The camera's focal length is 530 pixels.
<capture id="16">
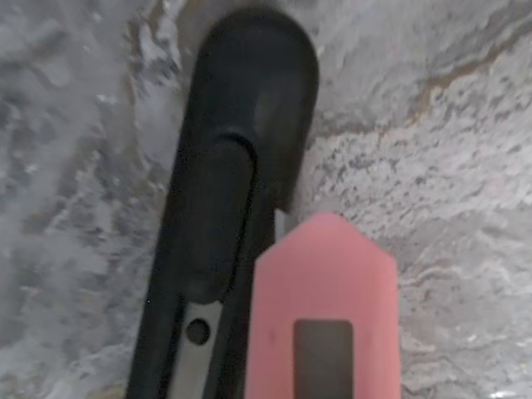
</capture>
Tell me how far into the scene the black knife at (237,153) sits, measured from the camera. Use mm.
118 mm
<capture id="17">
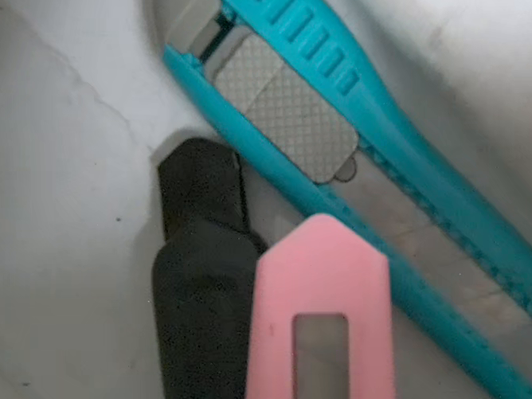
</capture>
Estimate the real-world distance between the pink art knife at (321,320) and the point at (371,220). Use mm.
40 mm
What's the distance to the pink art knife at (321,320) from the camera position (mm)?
86 mm
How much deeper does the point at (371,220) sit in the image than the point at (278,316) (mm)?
33 mm
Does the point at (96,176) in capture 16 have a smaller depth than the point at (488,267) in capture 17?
nope
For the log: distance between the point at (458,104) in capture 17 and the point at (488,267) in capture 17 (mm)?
34 mm
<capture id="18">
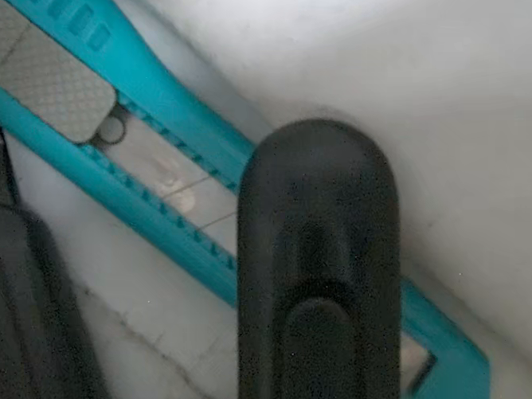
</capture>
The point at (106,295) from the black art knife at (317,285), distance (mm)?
53 mm
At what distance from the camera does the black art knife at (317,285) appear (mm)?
87 mm
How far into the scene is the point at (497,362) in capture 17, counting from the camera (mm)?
112 mm
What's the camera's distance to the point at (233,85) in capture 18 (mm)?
107 mm
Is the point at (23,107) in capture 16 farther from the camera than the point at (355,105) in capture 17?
yep
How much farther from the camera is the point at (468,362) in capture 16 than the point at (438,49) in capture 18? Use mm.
21 mm
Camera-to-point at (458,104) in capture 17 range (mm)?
115 mm
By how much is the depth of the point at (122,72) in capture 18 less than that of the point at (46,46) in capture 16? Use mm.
32 mm
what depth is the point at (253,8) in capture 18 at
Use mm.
102 mm
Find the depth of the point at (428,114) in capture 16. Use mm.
120 mm
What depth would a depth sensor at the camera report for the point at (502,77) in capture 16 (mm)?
117 mm
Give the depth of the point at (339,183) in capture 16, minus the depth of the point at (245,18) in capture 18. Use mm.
21 mm
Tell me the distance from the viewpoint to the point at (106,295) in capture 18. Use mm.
118 mm
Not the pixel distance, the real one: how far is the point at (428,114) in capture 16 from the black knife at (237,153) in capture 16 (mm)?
44 mm
